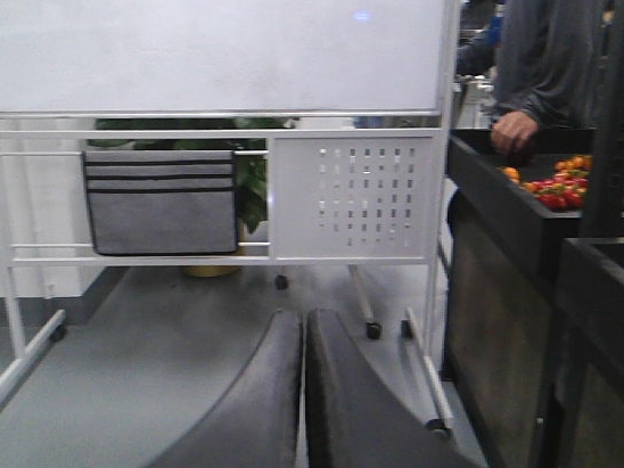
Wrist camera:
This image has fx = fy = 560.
### how far away is pixel [112, 257] from the camera in this shot
Use metres. Answer in JSON.
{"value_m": 1.57}

### Tell me how much more distant pixel [54, 459] is than pixel [226, 16]. Use metres. Answer in JSON.
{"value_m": 0.21}

### Range to pixel [24, 30] in metres? Answer in JSON.
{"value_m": 1.36}

### Under 2 m from the camera, pixel [114, 426]? Answer in JSON.
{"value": true}

